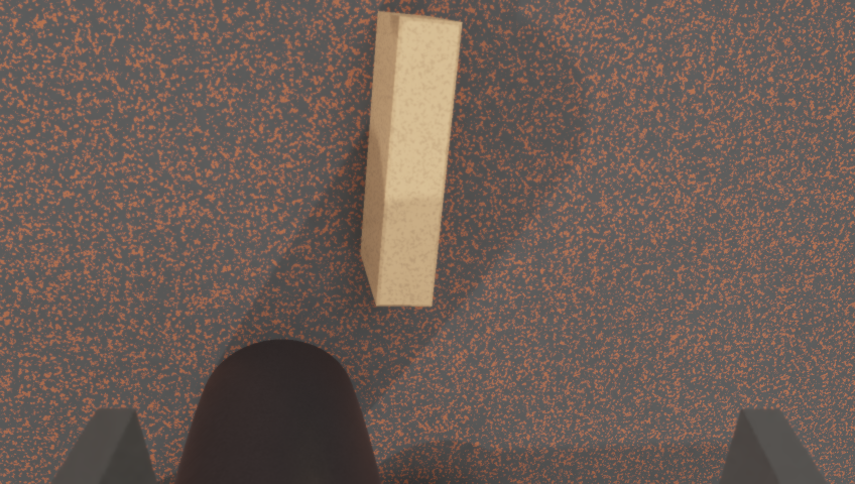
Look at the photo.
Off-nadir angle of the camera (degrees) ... 22°
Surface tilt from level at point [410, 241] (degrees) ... 0°
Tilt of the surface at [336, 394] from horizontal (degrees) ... 87°
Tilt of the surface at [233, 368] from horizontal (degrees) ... 86°
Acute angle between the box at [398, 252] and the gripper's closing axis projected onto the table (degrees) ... 84°
